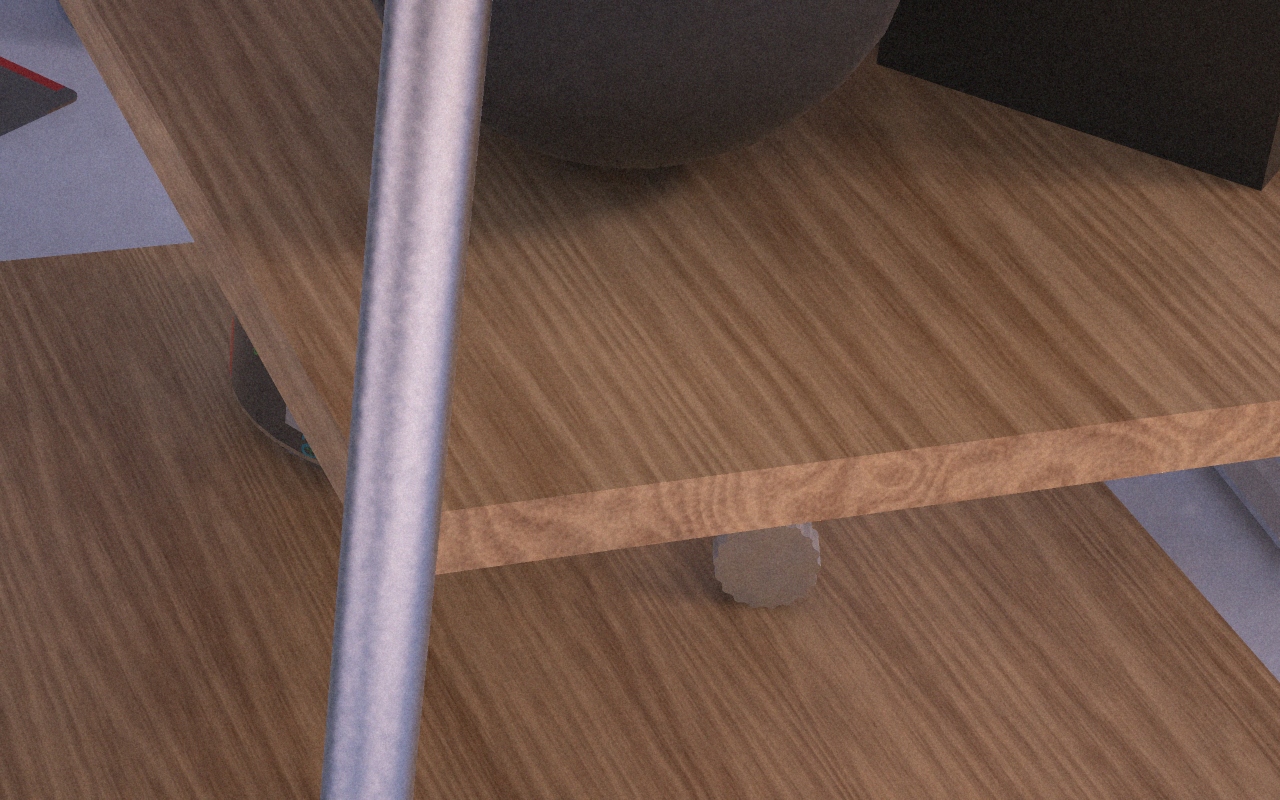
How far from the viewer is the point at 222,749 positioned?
56.5cm

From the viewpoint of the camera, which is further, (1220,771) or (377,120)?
(1220,771)

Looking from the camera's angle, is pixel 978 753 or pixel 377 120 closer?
pixel 377 120

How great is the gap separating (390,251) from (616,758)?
0.903 feet

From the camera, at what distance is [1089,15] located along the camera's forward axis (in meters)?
0.411

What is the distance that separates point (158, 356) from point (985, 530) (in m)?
0.163

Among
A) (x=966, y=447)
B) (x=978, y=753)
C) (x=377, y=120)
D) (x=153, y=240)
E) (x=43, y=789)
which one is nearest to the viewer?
(x=377, y=120)

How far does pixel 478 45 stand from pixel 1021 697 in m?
0.324

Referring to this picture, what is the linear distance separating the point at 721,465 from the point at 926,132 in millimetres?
82

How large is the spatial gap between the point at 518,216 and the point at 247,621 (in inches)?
8.91

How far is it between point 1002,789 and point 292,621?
0.126 metres

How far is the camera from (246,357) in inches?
25.14

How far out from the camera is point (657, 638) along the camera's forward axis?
606mm

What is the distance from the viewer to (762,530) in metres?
0.608

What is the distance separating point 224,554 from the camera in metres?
0.612

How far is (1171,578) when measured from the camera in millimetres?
640

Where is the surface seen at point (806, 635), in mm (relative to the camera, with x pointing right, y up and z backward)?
(30, -42, -611)

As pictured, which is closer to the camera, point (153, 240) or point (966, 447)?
point (966, 447)

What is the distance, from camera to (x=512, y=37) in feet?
1.194

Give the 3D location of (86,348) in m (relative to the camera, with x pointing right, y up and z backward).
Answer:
(-0.107, 0.010, -0.665)

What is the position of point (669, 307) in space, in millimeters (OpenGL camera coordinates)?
(3, 10, -371)

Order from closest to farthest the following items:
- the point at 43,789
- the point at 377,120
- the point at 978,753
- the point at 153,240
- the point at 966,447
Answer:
1. the point at 377,120
2. the point at 966,447
3. the point at 43,789
4. the point at 978,753
5. the point at 153,240

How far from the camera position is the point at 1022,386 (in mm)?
366
